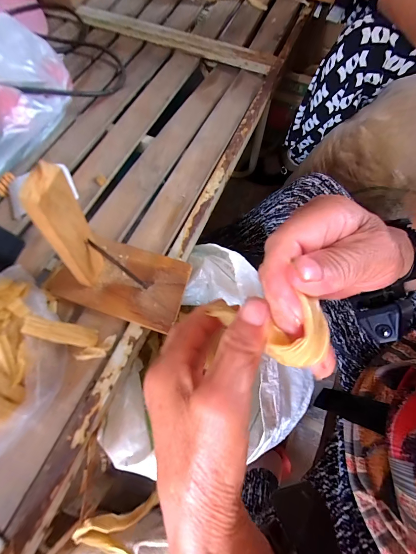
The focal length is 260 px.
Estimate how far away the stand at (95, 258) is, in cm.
29.1
